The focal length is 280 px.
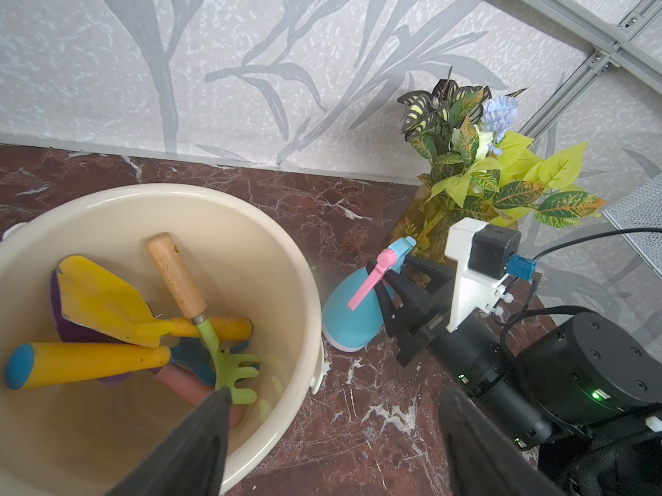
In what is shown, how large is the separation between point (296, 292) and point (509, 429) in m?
0.212

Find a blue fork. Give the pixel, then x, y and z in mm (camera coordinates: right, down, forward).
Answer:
[190,356], at (-142, 104, 284)

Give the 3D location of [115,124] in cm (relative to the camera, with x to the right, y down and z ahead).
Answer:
(-35.3, -19.0, 45.8)

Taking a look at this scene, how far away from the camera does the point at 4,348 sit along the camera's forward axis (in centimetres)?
17.4

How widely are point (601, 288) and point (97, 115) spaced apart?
1.014 meters

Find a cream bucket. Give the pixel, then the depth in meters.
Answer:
(294, 265), 0.243 meters

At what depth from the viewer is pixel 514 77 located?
23.39 inches

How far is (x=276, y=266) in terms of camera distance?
268 millimetres

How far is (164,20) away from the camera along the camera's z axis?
0.374 metres

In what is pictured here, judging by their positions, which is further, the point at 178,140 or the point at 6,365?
the point at 178,140

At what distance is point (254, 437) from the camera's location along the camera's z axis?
0.167m

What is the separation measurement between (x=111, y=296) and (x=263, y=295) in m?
0.134

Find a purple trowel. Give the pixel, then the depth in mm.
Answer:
[56,292], 197 mm

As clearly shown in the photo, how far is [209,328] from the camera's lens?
0.289m

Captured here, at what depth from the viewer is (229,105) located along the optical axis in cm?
48.5

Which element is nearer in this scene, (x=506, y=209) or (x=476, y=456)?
(x=476, y=456)

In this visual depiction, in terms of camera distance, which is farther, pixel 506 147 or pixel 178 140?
pixel 178 140

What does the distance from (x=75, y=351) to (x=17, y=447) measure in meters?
0.052

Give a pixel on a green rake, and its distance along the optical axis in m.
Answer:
[234, 364], 0.321 m

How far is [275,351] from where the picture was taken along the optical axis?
12.07 inches

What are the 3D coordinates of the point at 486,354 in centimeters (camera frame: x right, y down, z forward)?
(13.9, 8.9, 24.7)

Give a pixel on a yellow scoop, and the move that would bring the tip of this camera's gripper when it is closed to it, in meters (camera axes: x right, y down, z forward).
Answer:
(101,296), offset (-0.184, -0.014, 0.128)
